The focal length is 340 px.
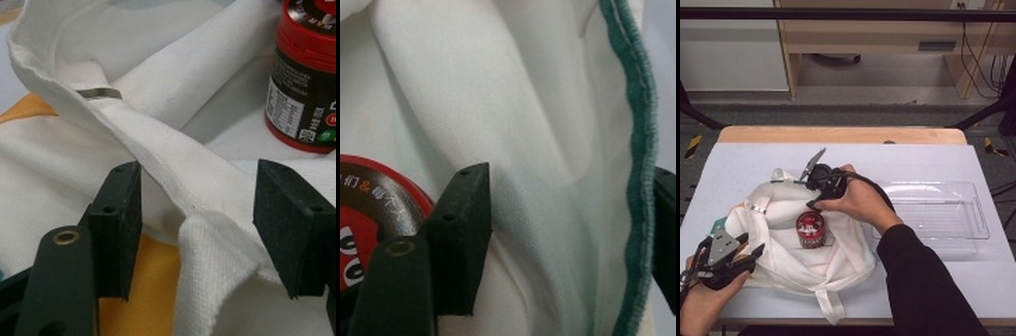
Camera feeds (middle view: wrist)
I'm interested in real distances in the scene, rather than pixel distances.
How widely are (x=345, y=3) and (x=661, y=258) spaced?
0.521 ft

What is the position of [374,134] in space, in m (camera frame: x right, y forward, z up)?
(-0.062, 0.163, 0.016)

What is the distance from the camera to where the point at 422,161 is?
155mm

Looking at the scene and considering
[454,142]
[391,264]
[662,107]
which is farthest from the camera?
[662,107]

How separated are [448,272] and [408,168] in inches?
3.61

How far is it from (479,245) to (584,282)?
0.049 meters

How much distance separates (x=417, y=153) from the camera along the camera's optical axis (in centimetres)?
15.7

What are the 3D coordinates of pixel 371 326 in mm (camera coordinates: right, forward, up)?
(-20, 51, -23)

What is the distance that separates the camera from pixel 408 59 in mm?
148

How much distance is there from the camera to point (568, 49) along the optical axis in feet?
0.455

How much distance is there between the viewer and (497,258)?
130 millimetres

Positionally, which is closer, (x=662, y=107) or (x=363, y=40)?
(x=363, y=40)

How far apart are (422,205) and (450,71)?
0.226 feet

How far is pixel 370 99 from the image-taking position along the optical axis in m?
0.166

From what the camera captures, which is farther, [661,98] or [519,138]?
[661,98]

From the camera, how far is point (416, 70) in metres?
0.145

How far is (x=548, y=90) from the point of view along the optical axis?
0.143 metres

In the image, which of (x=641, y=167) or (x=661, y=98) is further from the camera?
(x=661, y=98)

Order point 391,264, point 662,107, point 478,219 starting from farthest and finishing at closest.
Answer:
point 662,107, point 478,219, point 391,264

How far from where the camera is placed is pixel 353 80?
6.59 inches

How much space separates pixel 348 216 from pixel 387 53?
0.093m

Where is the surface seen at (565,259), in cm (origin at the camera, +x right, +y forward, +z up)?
(2.1, 11.8, -3.3)

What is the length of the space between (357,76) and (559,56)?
98mm
